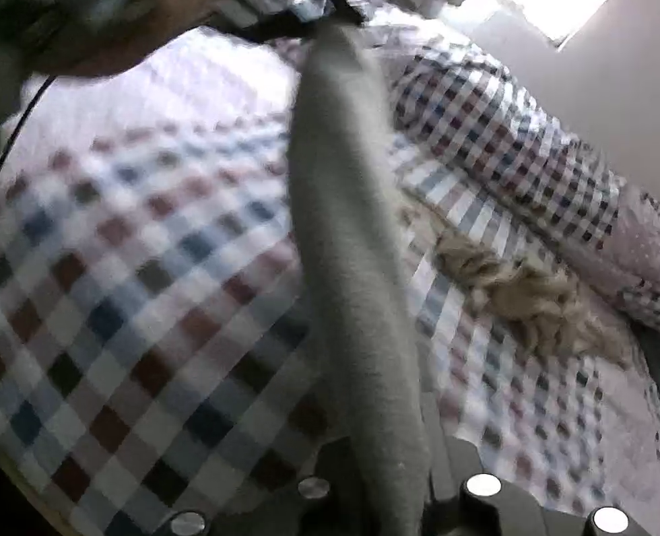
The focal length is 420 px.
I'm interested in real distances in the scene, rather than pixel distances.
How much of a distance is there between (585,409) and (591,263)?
525 millimetres

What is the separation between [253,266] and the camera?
0.337 meters

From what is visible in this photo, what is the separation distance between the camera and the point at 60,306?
0.784 ft

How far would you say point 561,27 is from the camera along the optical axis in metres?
1.154

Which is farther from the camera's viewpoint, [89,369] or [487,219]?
[487,219]

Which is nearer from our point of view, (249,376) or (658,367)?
(249,376)

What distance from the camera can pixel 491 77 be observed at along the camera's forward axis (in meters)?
0.936

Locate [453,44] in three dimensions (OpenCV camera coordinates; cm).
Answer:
(29.4, -58.8, 92.7)

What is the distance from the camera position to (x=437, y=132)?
2.971 feet

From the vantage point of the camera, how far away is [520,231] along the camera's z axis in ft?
2.869

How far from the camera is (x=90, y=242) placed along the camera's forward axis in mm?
268

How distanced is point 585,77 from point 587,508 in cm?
136.4

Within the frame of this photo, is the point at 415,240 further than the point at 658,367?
No

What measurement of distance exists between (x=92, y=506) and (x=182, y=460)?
0.212 ft

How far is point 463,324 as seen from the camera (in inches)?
18.71

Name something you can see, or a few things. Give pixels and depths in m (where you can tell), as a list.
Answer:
- grey garment (344, 237)
- rolled checked quilt (573, 190): 0.874 m

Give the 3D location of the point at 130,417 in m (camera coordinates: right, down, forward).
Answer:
(-0.124, 0.086, 0.219)

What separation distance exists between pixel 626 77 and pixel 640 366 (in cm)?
98.7
